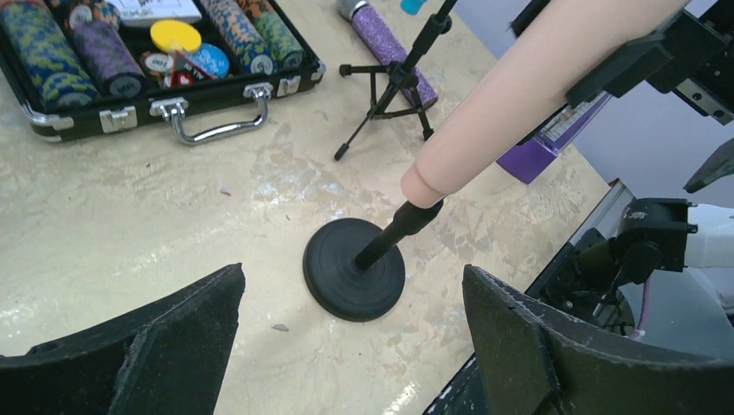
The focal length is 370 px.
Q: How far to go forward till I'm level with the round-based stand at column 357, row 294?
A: 10.0 centimetres
